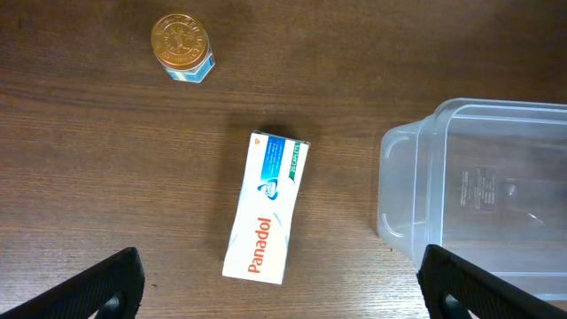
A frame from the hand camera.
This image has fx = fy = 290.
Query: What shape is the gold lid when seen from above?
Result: Round.
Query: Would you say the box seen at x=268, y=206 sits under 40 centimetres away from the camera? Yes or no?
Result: Yes
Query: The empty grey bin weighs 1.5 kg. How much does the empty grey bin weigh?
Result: The empty grey bin weighs 1.5 kg.
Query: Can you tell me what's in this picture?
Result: A white Panadol box lies on a dark wooden surface between a small gold-lidded container and an empty grey bin, with two dark gripper fingers at the bottom corners.
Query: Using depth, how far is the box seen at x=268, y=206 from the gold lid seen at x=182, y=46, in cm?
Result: Somewhere around 13.8 centimetres.
